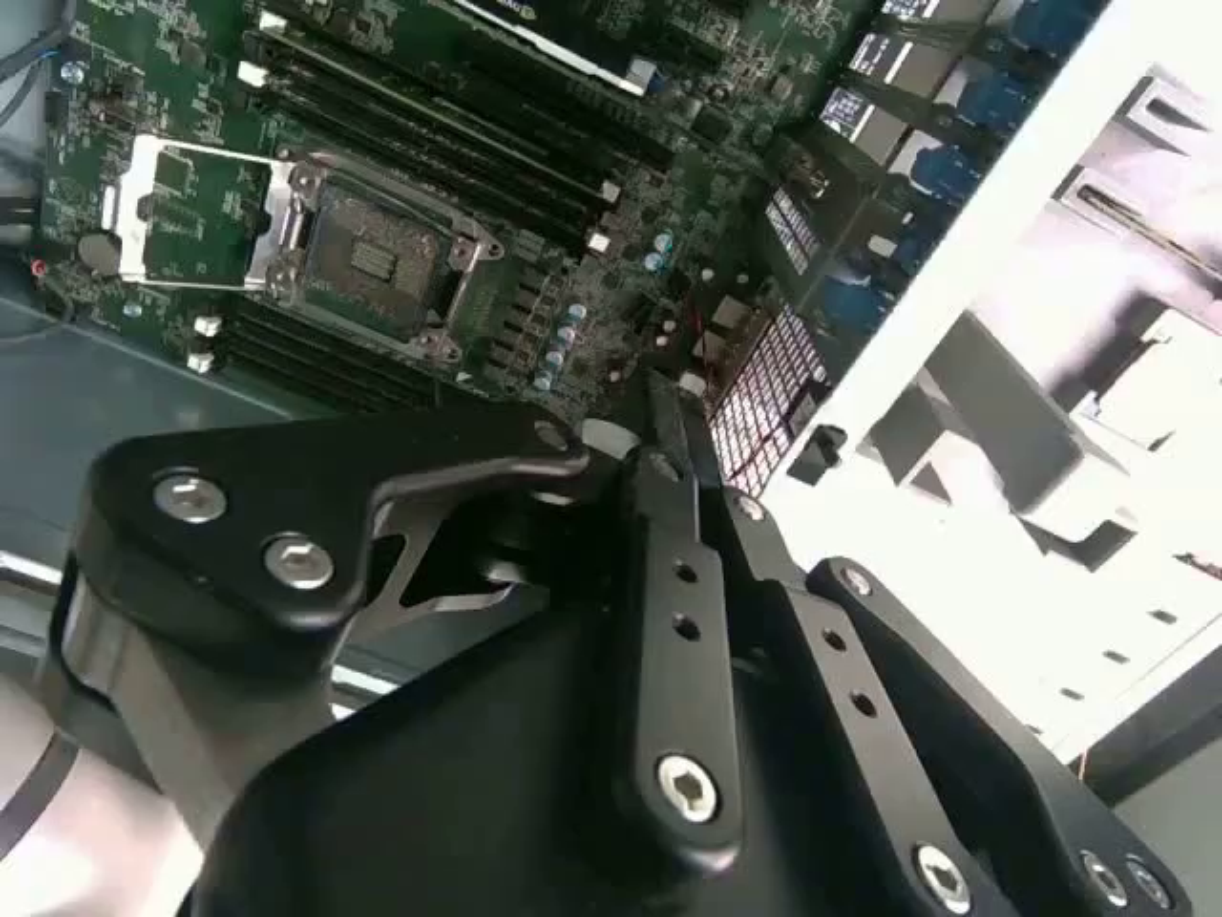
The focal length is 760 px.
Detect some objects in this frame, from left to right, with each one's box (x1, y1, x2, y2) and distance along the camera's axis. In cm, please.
green circuit board: [40, 0, 871, 420], 34.6 cm
black memory slot: [258, 32, 607, 208], 29.3 cm
black memory slot: [263, 0, 672, 174], 30.1 cm
black memory slot: [271, 90, 584, 252], 31.2 cm

